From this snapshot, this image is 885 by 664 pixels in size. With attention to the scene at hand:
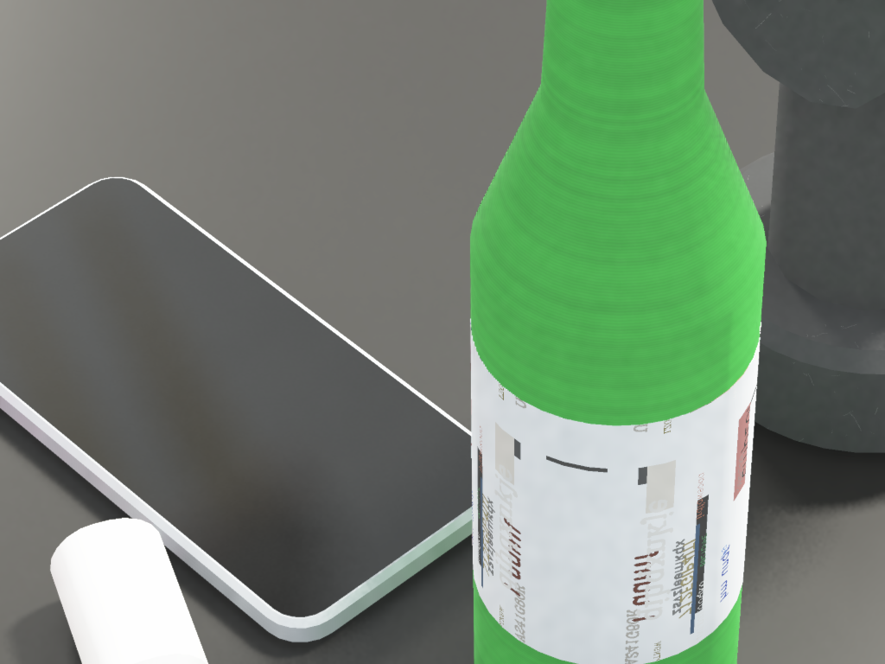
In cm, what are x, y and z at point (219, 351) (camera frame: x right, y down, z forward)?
(-5.5, 0.5, 88.5)

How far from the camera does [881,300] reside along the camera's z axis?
852 millimetres

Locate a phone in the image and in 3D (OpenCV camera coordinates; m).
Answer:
(224, 411), at (-0.053, 0.020, 0.870)

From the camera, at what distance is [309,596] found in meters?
0.827

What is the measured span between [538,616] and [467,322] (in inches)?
6.01

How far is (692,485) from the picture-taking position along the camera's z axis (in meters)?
0.736

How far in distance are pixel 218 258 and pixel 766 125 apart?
156 mm

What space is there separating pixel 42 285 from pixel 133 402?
4.9cm

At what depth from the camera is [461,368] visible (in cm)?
89.1

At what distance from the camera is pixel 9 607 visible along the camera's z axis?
2.746 ft

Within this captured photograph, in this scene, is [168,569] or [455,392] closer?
[168,569]

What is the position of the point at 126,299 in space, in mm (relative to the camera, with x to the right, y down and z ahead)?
(-80, -8, 899)

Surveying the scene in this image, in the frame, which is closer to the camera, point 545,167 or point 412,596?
point 545,167

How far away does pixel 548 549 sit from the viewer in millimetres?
748

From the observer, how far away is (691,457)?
2.393ft

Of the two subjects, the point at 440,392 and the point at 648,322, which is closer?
the point at 648,322

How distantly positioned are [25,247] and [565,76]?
0.270m

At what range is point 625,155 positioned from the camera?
68.4 cm
